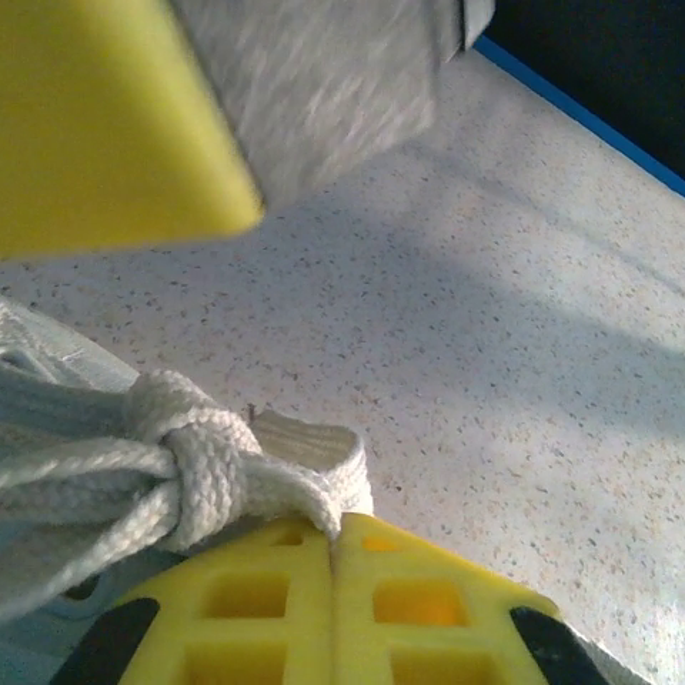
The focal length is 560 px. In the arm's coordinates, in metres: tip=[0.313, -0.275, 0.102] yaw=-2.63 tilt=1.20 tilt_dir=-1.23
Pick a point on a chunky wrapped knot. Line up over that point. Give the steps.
Chunky wrapped knot: pixel (200, 460)
Spot straight below the gripper: (207, 644)
Gap right in the picture ≈ -0.026 m
Gap up in the picture ≈ 0.004 m
Picture right, in the arm's axes = (cos(yaw), sin(yaw)) = (cos(-2.63), sin(-2.63)) = (-0.872, -0.490)
Picture up, in the arm's axes = (-sin(yaw), cos(yaw)) = (0.490, -0.872)
Move = gap right · picture right + gap up · picture up = -0.026 · (-0.872, -0.490) + 0.004 · (0.490, -0.872) = (0.025, 0.009) m
New position = tip + move = (0.313, -0.275) + (0.025, 0.009) = (0.338, -0.266) m
Distance to move = √(0.025² + 0.009²) = 0.027 m
Lined up to begin with (within 0.02 m)? 0.027 ≥ 0.02, so no
